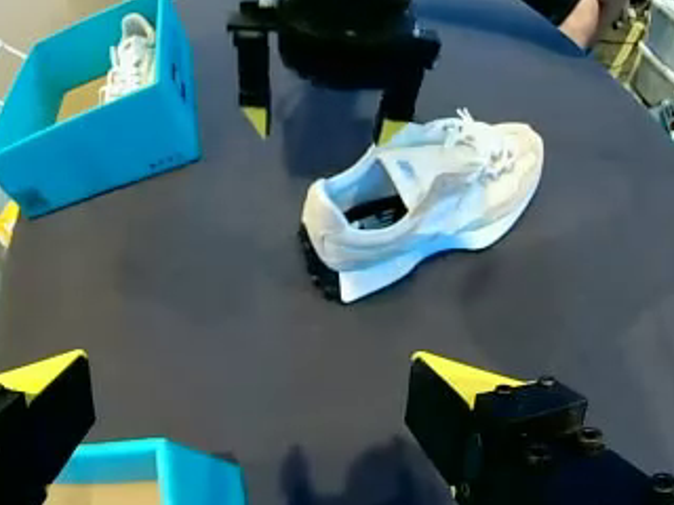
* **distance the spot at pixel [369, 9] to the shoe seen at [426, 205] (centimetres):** 21
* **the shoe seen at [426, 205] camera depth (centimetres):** 38
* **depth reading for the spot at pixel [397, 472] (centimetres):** 35
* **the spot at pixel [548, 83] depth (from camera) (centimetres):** 58
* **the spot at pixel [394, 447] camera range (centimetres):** 36
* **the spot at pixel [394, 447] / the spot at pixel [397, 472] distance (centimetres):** 2
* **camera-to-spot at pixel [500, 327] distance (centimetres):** 41
